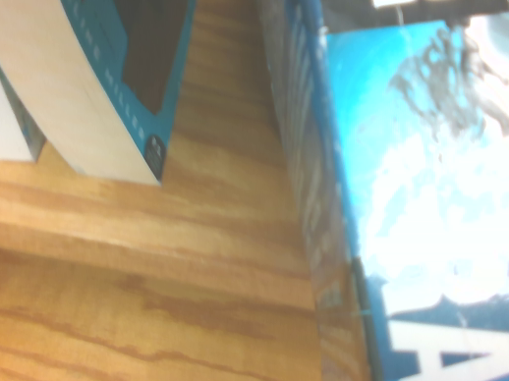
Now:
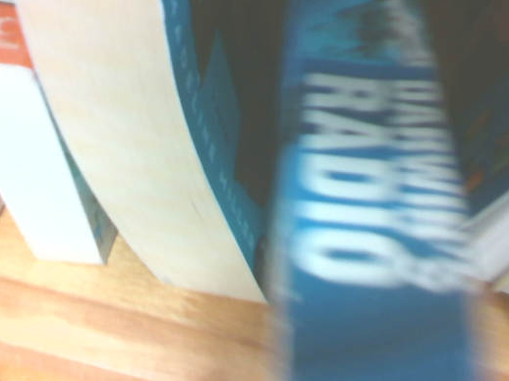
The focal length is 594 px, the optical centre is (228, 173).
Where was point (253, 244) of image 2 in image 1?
[143, 136]
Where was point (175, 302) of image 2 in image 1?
[92, 188]
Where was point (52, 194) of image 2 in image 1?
out of view
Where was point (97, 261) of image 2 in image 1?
[29, 158]
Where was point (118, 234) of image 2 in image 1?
[47, 142]
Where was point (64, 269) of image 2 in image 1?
[4, 166]
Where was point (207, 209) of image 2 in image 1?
[101, 98]
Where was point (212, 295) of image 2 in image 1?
[122, 181]
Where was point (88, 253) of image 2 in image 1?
[21, 150]
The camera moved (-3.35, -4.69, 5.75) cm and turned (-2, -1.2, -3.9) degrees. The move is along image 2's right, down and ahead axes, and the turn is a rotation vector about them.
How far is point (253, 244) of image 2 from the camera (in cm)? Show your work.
Same point in image 1: (143, 136)
Lens distortion: small
Without the rotation = (143, 136) rotated by (2, 1.2, 3.9) degrees = (159, 110)
Parallax in y = 110 - 244 = -134 px
Pixels from centre = 110 - 173 = -63 px
Depth = (focal length * move down - pixels from centre * move ahead) / parallax = (594 * (-4.69) - (-63) * 5.75) / (-134) = (-2785.86 - (-362.25)) / (-134) = -2423.61 / (-134) = 18.1 cm
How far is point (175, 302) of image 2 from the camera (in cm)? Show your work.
Same point in image 1: (92, 188)
Lens distortion: small
Without the rotation = (92, 188) rotated by (2, 1.2, 3.9) degrees = (105, 158)
Parallax in y = 158 - 302 = -144 px
Pixels from centre = 158 - 173 = -15 px
Depth = (focal length * move down - pixels from centre * move ahead) / parallax = (594 * (-4.69) - (-15) * 5.75) / (-144) = (-2785.86 - (-86.25)) / (-144) = -2699.61 / (-144) = 18.7 cm
